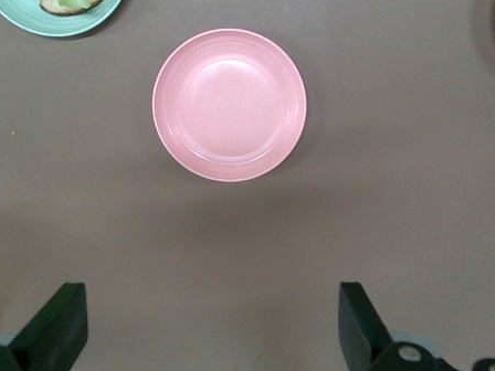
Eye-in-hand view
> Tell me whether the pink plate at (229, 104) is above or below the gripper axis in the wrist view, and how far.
2.4 inches up
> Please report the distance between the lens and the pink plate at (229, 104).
around 22.4 inches
